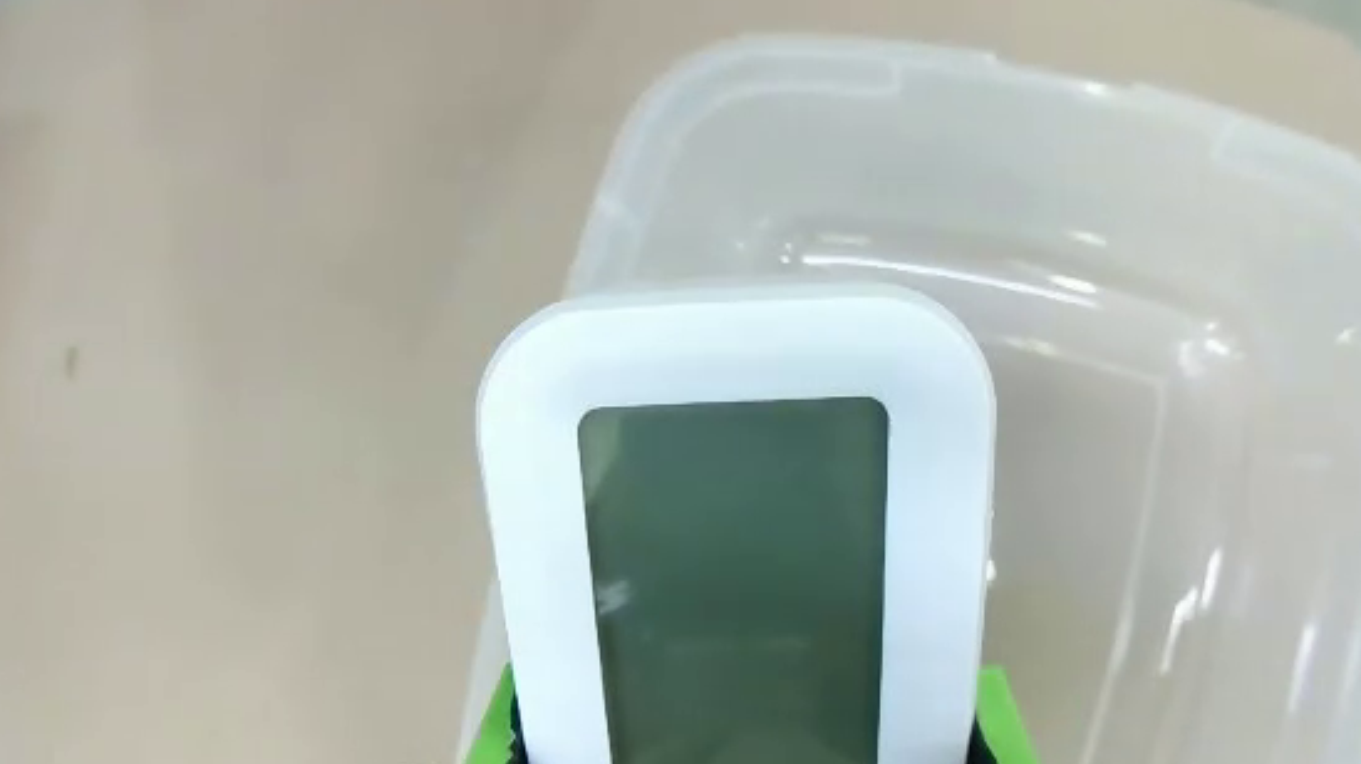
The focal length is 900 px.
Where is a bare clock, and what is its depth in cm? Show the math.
Pixel: (735, 670)
Endpoints: (511, 644), (977, 644)
Apparent size = 977 - 511 = 466 px
Actual size ≈ 6.2 cm
Depth = focal length × actual size / apparent size = 900 × 6.2 / 466 = 12.0 cm
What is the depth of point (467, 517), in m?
0.33
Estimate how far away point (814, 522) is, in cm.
11.0
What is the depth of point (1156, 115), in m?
0.18
